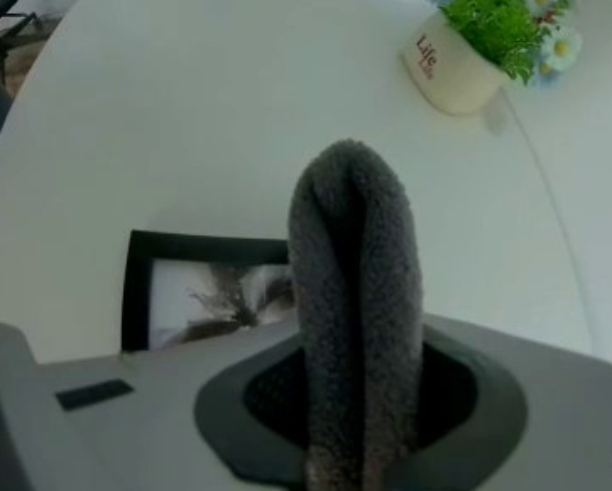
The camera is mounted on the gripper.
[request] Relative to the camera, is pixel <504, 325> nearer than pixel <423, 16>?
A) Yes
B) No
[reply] A)
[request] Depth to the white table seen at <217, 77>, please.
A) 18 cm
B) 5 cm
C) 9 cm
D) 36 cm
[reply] A)
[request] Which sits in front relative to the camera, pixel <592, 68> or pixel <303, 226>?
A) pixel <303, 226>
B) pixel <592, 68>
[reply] A)
